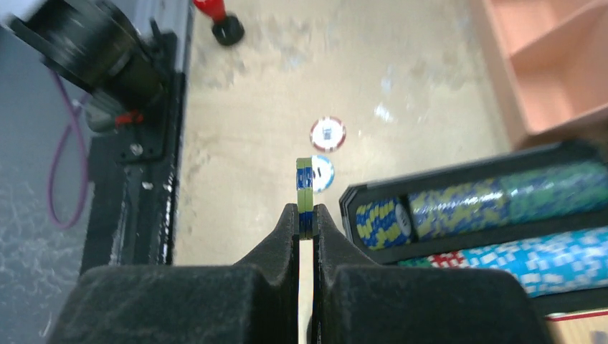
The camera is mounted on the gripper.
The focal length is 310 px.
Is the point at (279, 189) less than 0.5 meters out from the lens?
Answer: yes
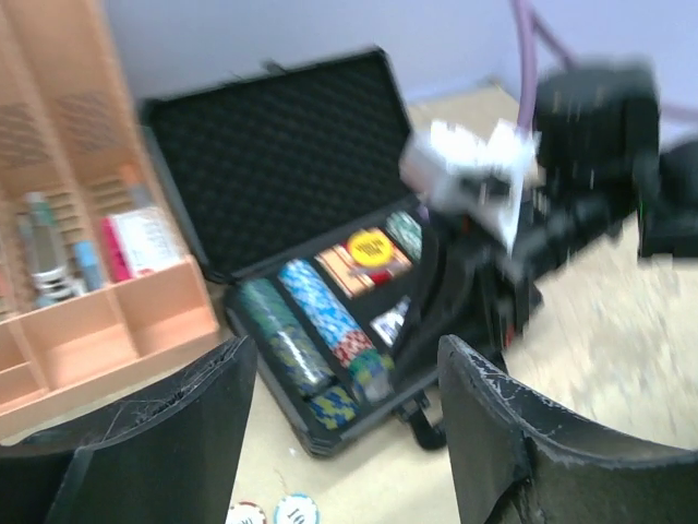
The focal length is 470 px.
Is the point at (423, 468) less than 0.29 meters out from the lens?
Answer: no
